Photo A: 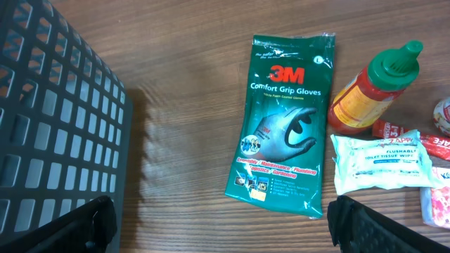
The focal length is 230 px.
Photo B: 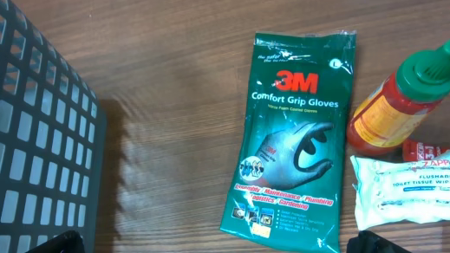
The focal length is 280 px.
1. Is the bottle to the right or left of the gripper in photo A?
right
